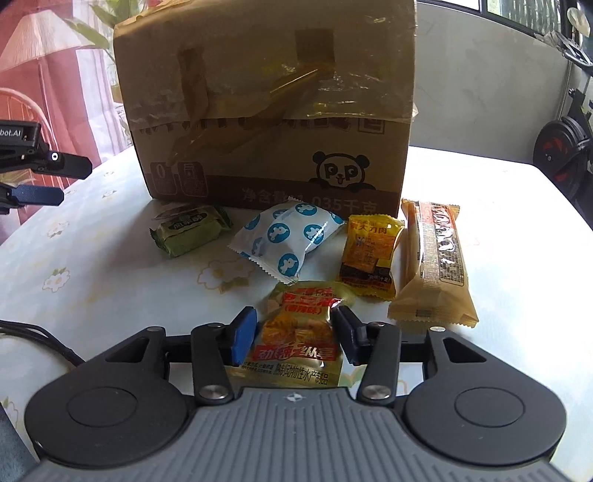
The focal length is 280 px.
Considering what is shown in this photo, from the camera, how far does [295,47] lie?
163mm

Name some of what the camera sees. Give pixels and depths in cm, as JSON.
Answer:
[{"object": "green packet", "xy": [190, 232], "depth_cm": 22.9}, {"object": "worktop", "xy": [500, 229], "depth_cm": 22.6}, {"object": "cardboard box", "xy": [267, 100], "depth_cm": 19.3}, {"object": "long tan bar", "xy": [433, 263], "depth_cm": 16.0}, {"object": "small orange packet", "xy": [371, 256], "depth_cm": 18.3}]

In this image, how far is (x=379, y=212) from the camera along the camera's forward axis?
0.766ft

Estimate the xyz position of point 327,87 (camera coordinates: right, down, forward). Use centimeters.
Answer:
(2.4, -11.4, 17.6)

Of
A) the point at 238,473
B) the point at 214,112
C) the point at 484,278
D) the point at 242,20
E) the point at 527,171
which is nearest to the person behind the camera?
the point at 238,473

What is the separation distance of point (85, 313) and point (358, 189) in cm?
25.6

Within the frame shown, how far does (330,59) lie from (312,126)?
0.187ft

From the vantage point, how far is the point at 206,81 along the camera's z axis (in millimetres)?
197

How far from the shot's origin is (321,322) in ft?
0.411

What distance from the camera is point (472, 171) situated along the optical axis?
1.087 feet

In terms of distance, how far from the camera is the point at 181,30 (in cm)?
16.6

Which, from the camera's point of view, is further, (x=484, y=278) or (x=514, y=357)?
(x=484, y=278)

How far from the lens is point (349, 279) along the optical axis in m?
0.187

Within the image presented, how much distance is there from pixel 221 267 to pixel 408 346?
0.533 feet

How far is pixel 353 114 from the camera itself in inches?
7.24

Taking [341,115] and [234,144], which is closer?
[341,115]

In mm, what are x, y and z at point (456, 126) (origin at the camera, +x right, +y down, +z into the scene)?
(913, -674, 1268)

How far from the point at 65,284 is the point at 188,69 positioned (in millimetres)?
236
